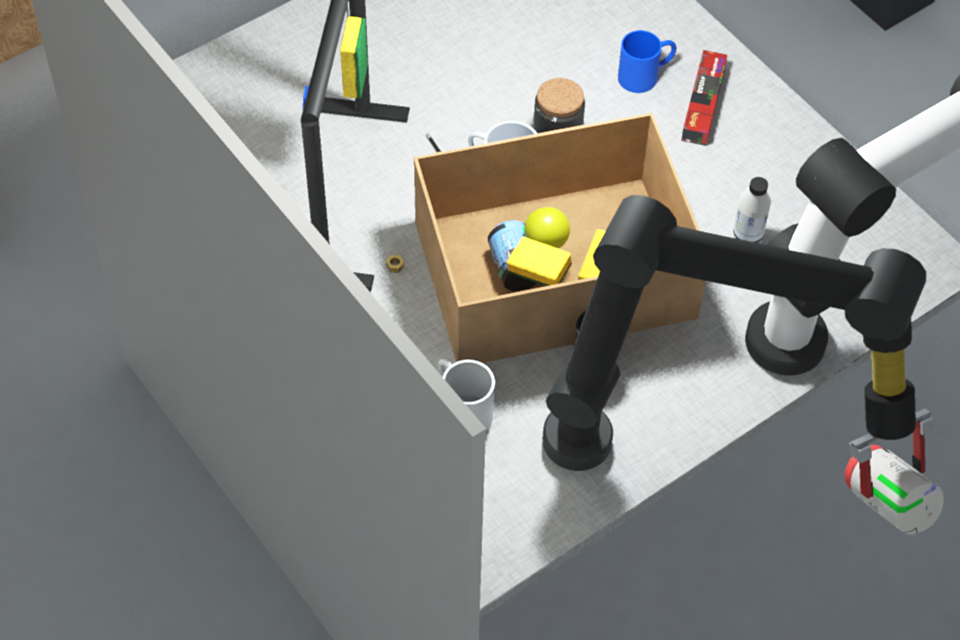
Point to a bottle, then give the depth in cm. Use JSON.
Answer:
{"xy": [753, 211], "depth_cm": 298.6}

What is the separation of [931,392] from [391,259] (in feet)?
4.557

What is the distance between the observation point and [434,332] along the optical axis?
116.72 inches

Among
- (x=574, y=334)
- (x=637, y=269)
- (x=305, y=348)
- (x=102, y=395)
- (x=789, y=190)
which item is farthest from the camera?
(x=102, y=395)

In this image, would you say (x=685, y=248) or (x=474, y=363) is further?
(x=474, y=363)

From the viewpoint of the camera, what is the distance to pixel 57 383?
151.06 inches

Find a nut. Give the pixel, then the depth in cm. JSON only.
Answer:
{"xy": [394, 260], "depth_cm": 303.7}

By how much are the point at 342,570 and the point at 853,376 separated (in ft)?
4.197

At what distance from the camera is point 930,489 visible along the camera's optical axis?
2.500 metres

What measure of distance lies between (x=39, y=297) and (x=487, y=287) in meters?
1.346

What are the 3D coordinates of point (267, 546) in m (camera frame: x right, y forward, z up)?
(-0.415, 3.605, -0.442)

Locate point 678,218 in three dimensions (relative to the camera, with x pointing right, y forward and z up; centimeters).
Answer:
(31.9, 296.6, 16.3)

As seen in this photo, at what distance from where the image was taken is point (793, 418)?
12.519 feet

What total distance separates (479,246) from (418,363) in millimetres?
789

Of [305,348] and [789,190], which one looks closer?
[305,348]

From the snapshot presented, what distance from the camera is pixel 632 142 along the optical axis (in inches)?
120.25

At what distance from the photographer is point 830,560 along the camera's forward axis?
3.632 metres

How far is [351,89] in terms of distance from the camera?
9.715ft

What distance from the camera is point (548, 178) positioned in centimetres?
307.7
